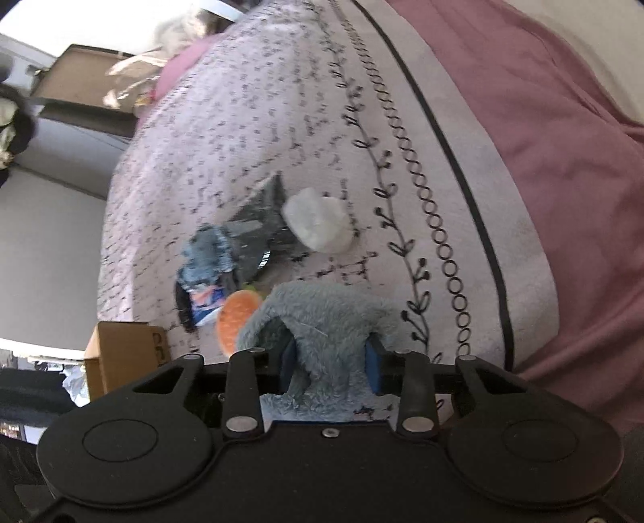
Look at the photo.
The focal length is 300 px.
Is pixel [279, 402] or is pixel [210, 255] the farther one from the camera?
Pixel [210, 255] is the farther one.

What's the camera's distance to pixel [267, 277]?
25cm, roughly.

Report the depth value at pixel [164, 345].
Maybe 33cm.

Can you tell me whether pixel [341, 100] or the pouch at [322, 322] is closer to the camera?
Going with the pouch at [322, 322].

